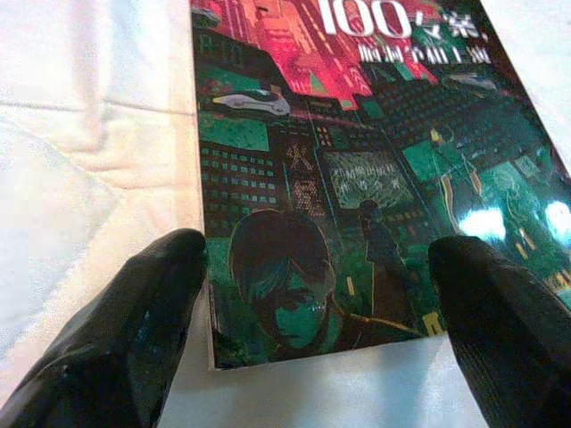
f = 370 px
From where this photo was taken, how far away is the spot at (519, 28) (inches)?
I'd say 7.7 inches.
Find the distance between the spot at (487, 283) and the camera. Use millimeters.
Maybe 71 millimeters.
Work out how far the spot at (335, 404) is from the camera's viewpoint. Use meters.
That's 0.105 meters.
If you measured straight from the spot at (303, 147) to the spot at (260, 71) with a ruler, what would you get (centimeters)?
roughly 3.6 centimeters
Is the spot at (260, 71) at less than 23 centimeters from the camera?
Yes.
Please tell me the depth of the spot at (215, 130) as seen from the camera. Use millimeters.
That's 126 millimeters.
